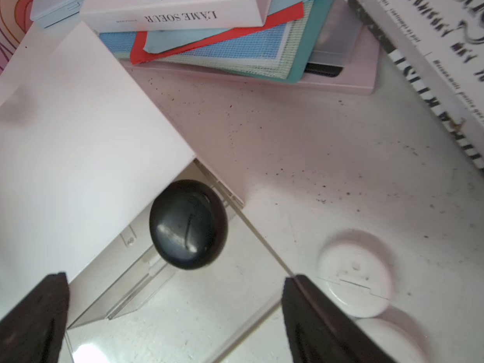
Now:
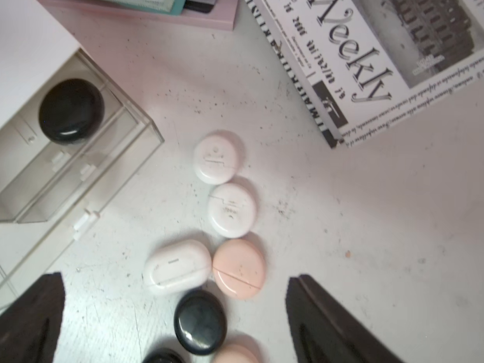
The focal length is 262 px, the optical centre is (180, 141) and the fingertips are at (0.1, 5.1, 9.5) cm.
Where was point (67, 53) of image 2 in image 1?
[182, 162]
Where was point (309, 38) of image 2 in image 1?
out of view
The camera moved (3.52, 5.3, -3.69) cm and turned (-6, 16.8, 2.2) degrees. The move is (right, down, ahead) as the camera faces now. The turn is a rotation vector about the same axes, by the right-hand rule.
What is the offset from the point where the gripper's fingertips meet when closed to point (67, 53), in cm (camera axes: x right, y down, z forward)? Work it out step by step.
Match in image 1: (182, 162)
Lens distortion: small, but non-square pixels can throw off triangulation
Estimated depth ≈ 17.4 cm
Right of the camera ≈ -7.5 cm
Down from the camera ≈ -5.5 cm
Offset = (right, down, depth) - fingertips = (-7.5, -5.5, 17.4) - (0.1, 5.1, 9.5) = (-7.6, -10.6, 7.9) cm
Is that point where the fingertips would close? no
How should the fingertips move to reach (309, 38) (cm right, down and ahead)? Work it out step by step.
Match in image 1: out of view, so can't triangulate
Estimated depth ≈ 25.0 cm
Right of the camera ≈ 12.3 cm
Down from the camera ≈ -9.2 cm
Offset = (right, down, depth) - fingertips = (12.3, -9.2, 25.0) - (0.1, 5.1, 9.5) = (12.2, -14.3, 15.5) cm
Is that point where the fingertips would close? no
